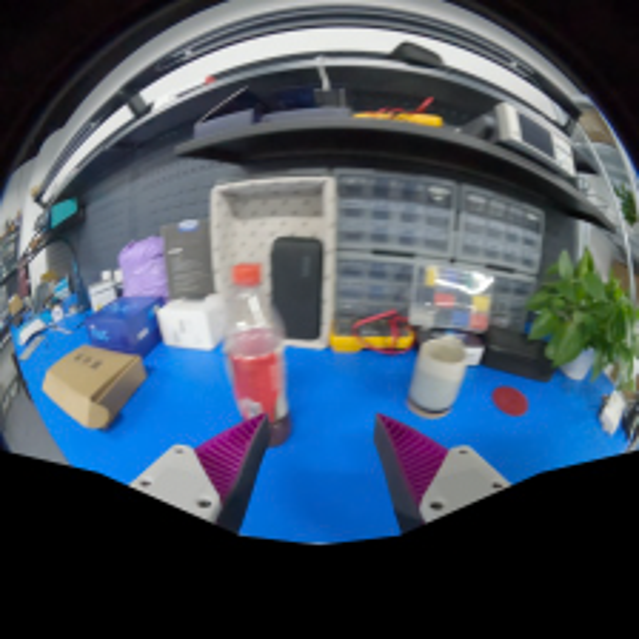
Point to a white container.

(195, 323)

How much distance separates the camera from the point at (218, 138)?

36.6 cm

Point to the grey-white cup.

(440, 372)

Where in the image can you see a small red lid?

(512, 403)

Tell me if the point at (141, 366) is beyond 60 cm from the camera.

no

